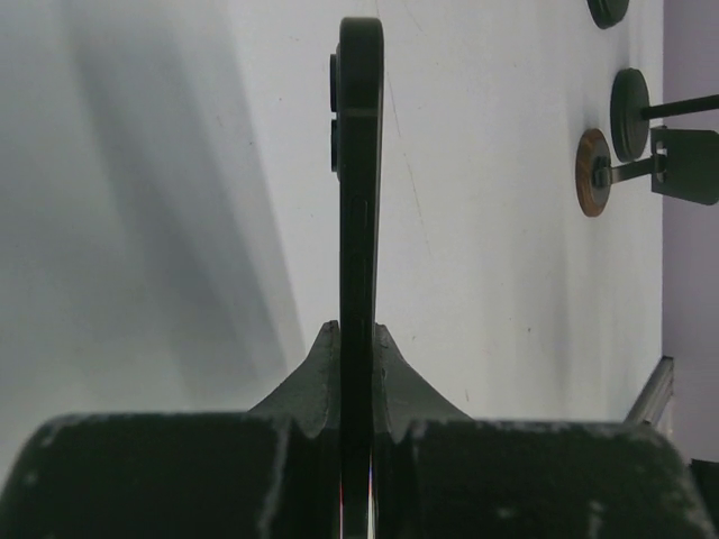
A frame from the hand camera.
- Estimate the camera's range to the point at (x=537, y=389).
- 40.5 cm.
- Camera-to-round brown-based phone stand seen at (x=588, y=174) range?
- 44.5 cm.
- What depth would a depth sensor at the camera report for the flat black phone seen at (x=360, y=168)?
- 8.2 cm.
- Depth to the point at (x=615, y=418), please.
- 60.2 cm.
- Estimate the real-world distance between the flat black phone seen at (x=360, y=168) and the point at (x=278, y=139).
- 12.5 cm.
- Could you check which is nearer to the camera, the point at (x=46, y=19) or the point at (x=278, y=139)?
- The point at (x=46, y=19).
- What's the length of the vector from the round brown-based phone stand seen at (x=588, y=174) to the point at (x=46, y=19)?
- 45.2 cm.
- Does the camera see the point at (x=99, y=350) from a shorter distance than the point at (x=262, y=51)? Answer yes or no.
- Yes.
